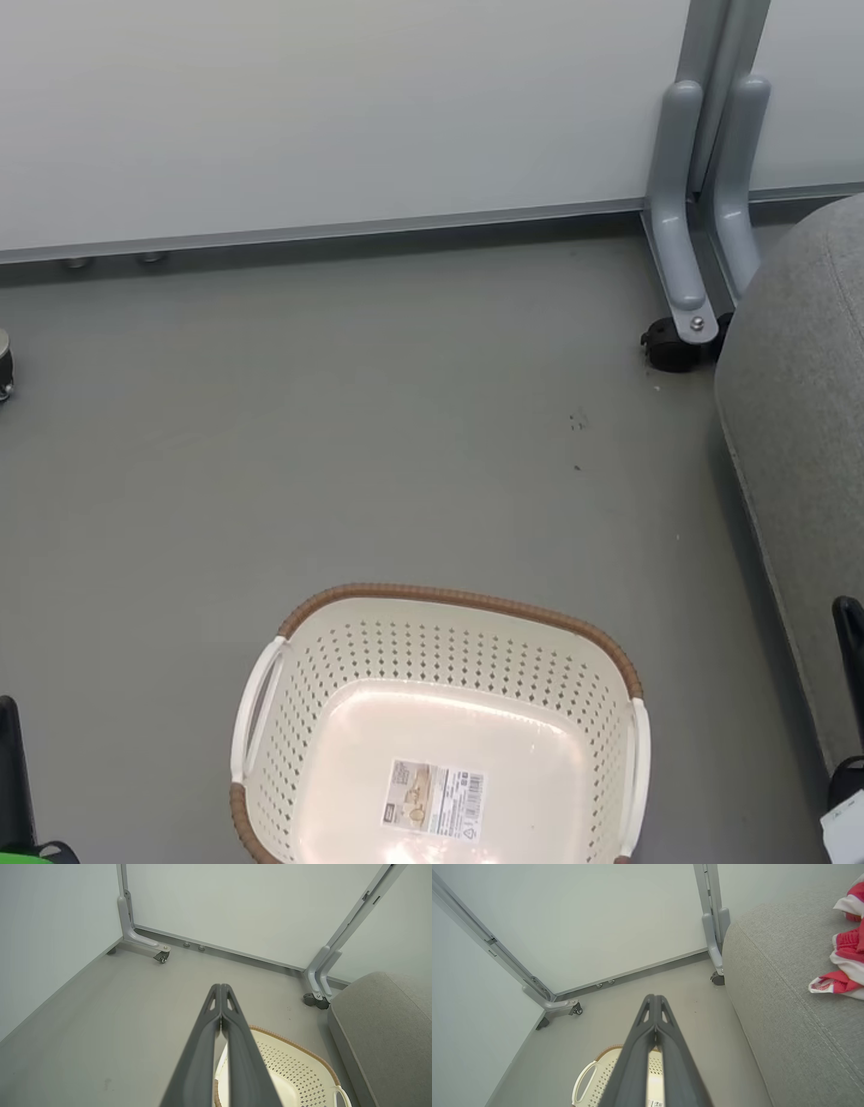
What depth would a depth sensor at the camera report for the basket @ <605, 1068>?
0.52 metres
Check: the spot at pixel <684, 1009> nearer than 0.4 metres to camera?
no
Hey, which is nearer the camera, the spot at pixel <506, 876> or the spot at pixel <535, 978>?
the spot at pixel <506, 876>
